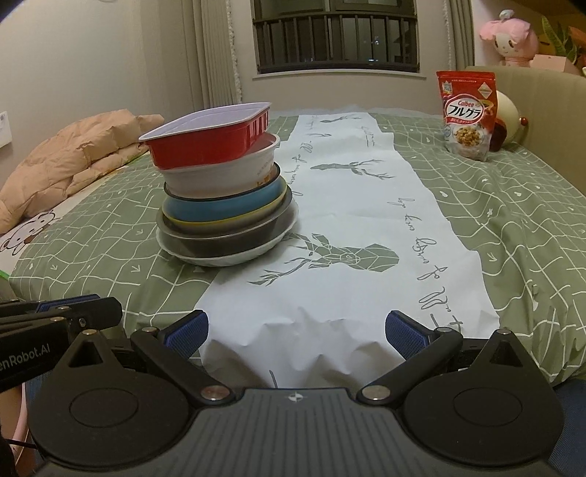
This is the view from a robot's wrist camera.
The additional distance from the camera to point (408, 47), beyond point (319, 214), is 137.3 centimeters.
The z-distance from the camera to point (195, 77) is 201.0 centimeters.
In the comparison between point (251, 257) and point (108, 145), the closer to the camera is point (251, 257).
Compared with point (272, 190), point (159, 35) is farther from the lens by 114.5 centimeters.
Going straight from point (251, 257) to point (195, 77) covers 246.7 centimeters.
